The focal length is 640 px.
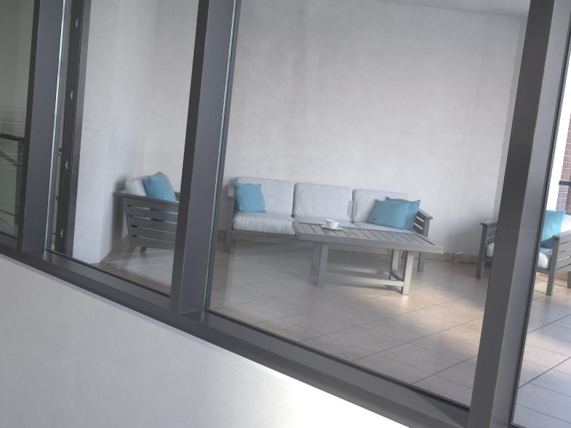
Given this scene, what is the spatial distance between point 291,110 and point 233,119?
29cm

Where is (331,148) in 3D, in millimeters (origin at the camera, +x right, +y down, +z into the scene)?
(154, -219, 2161)

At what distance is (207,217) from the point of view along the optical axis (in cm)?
251

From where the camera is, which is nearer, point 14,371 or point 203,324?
point 203,324

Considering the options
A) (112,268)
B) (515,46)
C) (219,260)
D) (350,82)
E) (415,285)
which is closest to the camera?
(515,46)

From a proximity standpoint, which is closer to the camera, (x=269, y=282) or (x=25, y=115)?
(x=269, y=282)

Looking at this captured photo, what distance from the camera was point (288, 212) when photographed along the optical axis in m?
2.28

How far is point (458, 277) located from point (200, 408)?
3.50 ft

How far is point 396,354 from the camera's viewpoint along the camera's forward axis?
201 cm

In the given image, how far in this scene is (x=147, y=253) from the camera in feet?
9.18

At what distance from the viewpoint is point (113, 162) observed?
295cm

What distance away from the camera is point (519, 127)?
1.63 metres

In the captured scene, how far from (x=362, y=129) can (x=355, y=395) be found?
83cm

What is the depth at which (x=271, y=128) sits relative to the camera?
2.33 m

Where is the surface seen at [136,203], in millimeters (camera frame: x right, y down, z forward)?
(-661, -45, 2842)

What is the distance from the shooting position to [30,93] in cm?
319

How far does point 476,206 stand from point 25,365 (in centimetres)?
238

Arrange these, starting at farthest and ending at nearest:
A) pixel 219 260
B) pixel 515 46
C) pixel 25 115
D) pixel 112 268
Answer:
pixel 25 115
pixel 112 268
pixel 219 260
pixel 515 46

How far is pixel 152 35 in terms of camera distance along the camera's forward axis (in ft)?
9.05

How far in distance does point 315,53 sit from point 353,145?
359 millimetres

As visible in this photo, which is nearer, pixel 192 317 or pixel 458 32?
pixel 458 32

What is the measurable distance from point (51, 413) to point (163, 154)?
1.36m

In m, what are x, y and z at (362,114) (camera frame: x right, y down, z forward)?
(0.25, -0.32, 2.08)
